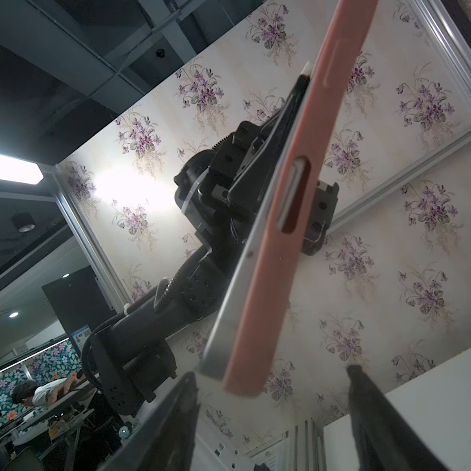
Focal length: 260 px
> How much space is there between your fingertips and the case @ <275, 265>? Reply in plain English.
About 5.0 centimetres from the case @ <275, 265>.
